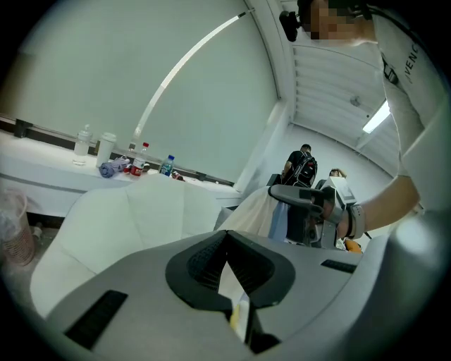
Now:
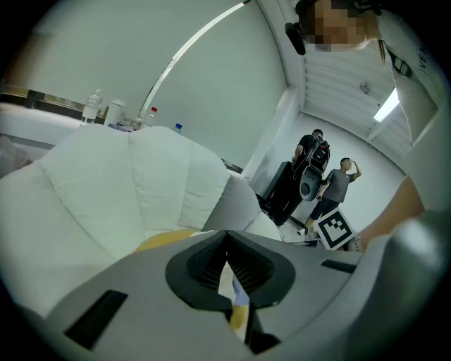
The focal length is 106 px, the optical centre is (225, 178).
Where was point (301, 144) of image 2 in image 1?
[290, 160]
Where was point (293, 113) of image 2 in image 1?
[283, 125]
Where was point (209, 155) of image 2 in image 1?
[201, 193]
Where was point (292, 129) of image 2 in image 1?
[282, 140]
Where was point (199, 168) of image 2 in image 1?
[193, 209]
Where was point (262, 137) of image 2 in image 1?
[253, 151]
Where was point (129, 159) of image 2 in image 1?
[132, 216]
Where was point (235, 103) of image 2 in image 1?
[226, 123]
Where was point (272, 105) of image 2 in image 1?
[263, 120]
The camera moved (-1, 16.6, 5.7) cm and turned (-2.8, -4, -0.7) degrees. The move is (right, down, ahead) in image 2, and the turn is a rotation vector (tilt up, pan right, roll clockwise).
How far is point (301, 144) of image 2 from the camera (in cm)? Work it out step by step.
Match in image 1: (290, 160)
Lens distortion: too large to triangulate
Estimated depth ≈ 148.4 cm
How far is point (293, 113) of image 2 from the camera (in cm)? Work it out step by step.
Match in image 1: (283, 125)
Lens distortion: too large to triangulate
Estimated depth ≈ 213.7 cm
